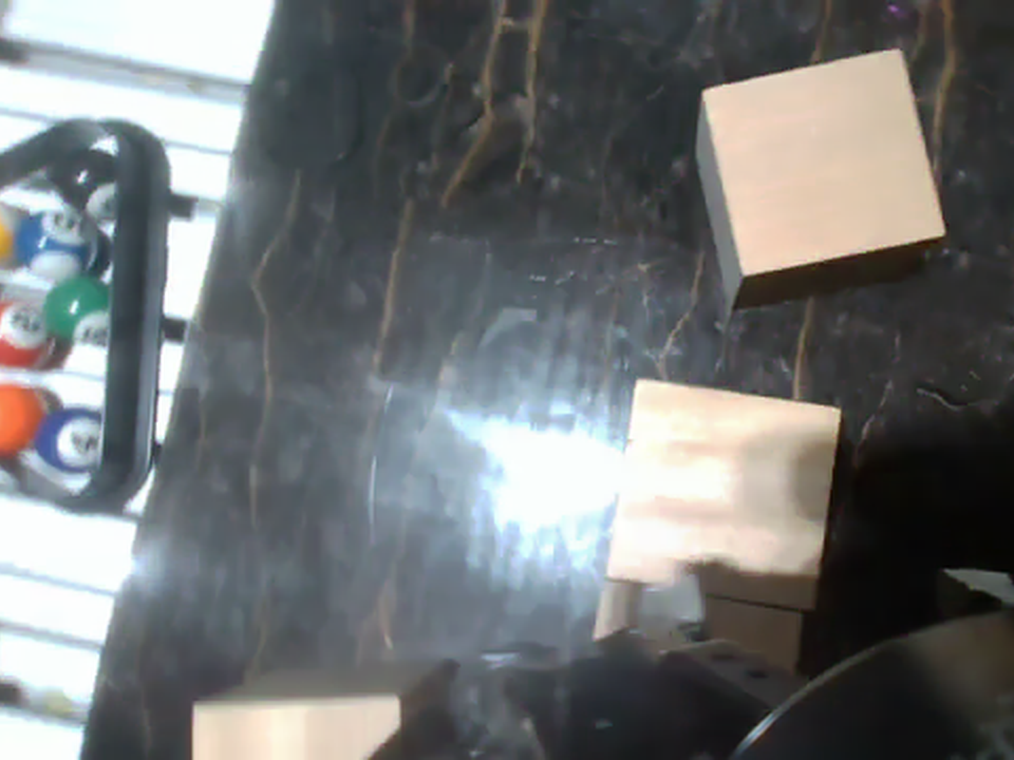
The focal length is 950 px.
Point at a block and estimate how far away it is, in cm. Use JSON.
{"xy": [814, 159], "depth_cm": 27.4}
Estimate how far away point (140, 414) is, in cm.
33.1
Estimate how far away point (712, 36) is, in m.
0.333
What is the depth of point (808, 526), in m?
0.289
